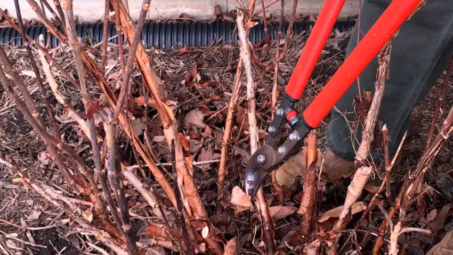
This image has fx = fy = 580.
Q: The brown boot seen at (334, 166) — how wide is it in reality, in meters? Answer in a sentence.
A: The real width of the brown boot seen at (334, 166) is roughly 0.10 m.
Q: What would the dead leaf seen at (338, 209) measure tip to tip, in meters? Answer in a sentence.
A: The actual length of the dead leaf seen at (338, 209) is close to 0.12 m.
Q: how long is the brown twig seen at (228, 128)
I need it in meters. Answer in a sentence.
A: The physical length of the brown twig seen at (228, 128) comes to roughly 0.36 m.
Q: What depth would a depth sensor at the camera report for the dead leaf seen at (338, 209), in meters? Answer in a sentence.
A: The depth of the dead leaf seen at (338, 209) is 1.40 m.
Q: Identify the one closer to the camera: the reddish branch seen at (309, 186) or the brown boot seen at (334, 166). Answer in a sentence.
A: Between the reddish branch seen at (309, 186) and the brown boot seen at (334, 166), the lens is nearest to the reddish branch.
